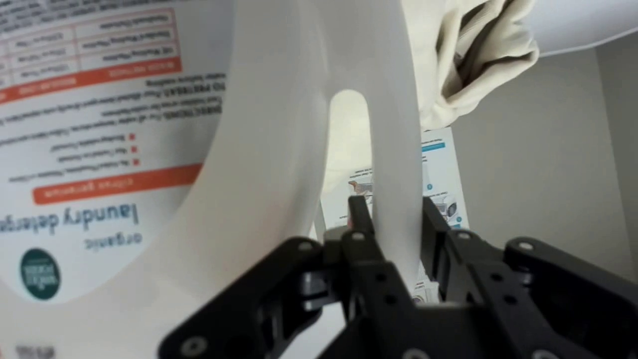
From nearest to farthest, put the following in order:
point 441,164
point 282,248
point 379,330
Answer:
point 379,330
point 282,248
point 441,164

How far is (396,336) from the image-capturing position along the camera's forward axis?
0.244 ft

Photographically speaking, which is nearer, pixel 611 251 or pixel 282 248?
pixel 282 248

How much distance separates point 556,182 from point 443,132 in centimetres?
38.8

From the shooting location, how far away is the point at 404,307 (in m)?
0.09

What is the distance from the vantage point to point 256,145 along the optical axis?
0.14 m

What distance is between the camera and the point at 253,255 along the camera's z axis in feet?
0.47

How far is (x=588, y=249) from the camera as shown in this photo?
1.13 m

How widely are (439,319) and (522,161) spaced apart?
114.8cm

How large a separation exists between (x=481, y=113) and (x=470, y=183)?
0.20 meters

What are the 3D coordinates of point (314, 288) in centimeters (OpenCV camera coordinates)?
(-0.2, 3.5, 11.9)

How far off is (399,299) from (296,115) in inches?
3.17

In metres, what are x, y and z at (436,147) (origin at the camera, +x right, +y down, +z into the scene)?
(0.331, -0.096, 1.048)

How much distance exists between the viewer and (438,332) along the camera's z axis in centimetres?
8.6

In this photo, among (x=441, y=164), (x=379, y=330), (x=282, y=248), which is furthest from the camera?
(x=441, y=164)

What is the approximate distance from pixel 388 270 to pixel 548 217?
120.8cm

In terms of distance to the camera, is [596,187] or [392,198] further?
[596,187]

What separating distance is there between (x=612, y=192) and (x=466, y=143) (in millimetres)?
502

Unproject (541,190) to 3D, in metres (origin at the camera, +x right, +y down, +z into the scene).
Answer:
(0.659, 0.029, 1.098)

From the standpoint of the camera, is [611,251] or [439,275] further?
[611,251]

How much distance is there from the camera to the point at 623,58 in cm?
104.5

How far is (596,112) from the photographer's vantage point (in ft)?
3.65

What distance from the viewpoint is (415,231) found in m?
0.15
